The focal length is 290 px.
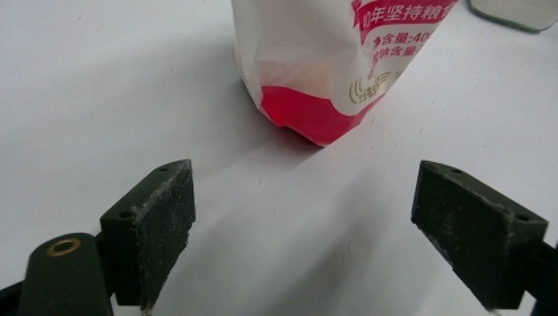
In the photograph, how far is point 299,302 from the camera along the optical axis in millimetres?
111

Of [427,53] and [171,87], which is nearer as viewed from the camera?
[171,87]

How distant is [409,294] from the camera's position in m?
0.12

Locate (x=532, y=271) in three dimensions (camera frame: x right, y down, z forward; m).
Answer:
(0.057, 0.026, 0.064)

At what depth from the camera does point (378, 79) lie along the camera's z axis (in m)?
0.12

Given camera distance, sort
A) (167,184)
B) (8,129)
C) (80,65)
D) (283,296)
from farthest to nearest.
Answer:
(80,65) > (8,129) > (283,296) > (167,184)

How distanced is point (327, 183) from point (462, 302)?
0.249ft

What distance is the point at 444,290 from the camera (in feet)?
0.40

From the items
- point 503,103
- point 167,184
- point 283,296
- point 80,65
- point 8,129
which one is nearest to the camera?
point 167,184

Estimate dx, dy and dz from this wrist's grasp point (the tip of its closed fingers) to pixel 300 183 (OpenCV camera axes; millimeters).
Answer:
(1, 5, 25)

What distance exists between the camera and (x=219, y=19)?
0.667 feet

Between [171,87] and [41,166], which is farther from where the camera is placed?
[171,87]

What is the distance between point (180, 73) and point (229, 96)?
3.3 centimetres

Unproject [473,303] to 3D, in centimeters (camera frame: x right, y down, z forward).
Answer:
(8.3, 6.2, 12.1)

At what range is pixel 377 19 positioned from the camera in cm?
9.6

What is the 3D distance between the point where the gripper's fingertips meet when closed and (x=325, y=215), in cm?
2.9

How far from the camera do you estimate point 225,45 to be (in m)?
0.18

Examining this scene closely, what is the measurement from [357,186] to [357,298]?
0.05 m

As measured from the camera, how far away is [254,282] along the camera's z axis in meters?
0.11

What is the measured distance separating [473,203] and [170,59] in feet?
0.55

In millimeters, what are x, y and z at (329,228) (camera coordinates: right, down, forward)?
(23, 32, 129)

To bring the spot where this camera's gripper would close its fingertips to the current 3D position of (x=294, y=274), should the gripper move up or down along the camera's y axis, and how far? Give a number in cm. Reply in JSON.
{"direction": "down", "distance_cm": 4.0}

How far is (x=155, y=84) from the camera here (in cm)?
15.8

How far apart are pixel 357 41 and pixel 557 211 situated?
155 mm

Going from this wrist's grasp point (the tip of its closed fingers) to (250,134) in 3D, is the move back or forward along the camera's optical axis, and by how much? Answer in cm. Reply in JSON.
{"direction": "forward", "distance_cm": 3.6}

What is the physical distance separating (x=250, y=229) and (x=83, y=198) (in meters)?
0.07

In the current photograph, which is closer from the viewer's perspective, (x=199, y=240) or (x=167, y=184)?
(x=167, y=184)
